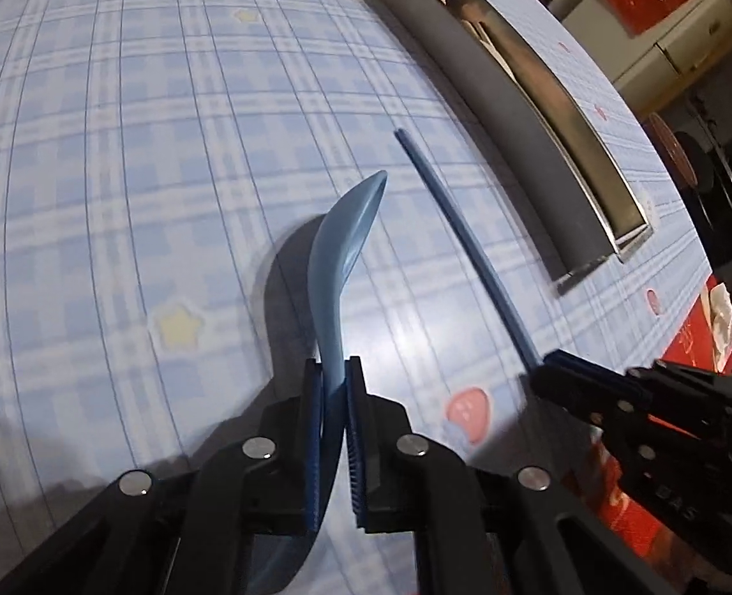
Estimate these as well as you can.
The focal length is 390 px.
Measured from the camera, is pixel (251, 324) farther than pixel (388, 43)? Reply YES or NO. NO
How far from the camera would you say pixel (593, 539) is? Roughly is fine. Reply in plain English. 52 mm, roughly.
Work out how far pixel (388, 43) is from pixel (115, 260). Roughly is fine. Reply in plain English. Looks like 227 mm.
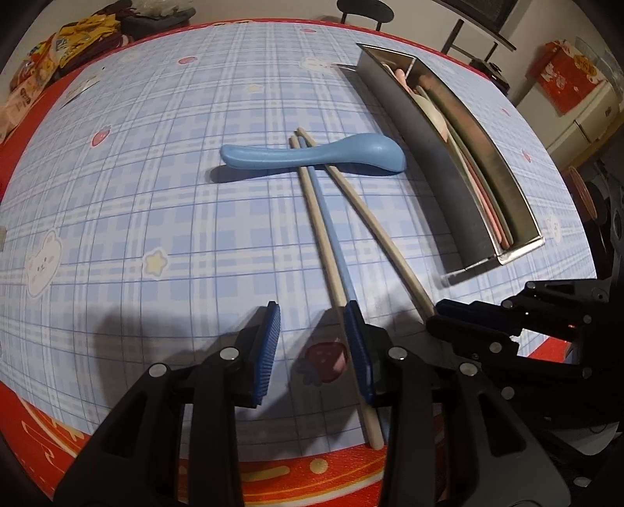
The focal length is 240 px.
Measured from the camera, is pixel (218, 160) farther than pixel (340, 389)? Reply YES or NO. YES
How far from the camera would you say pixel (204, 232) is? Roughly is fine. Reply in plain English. 140 mm, roughly.
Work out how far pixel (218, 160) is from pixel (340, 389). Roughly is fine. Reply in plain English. Looks like 175 mm.
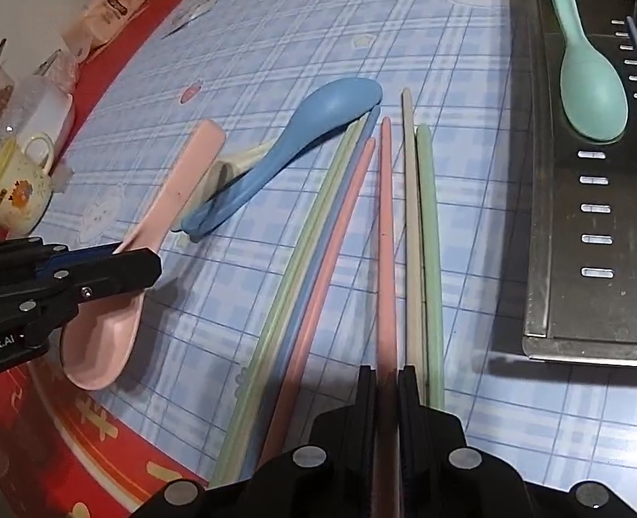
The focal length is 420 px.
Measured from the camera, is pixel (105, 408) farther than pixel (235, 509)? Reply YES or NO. YES
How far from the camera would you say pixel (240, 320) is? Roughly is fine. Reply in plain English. 216 mm, roughly.
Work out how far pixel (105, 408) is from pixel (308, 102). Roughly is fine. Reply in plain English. Looks like 235 mm.
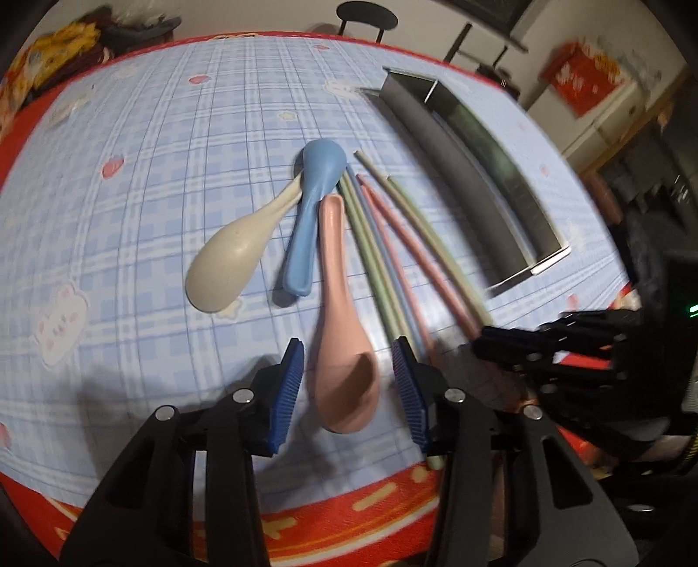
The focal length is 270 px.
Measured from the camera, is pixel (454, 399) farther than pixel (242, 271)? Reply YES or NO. NO
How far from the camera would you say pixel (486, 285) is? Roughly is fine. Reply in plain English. 208 mm, roughly.
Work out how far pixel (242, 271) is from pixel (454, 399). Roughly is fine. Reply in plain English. Looks like 125 mm.
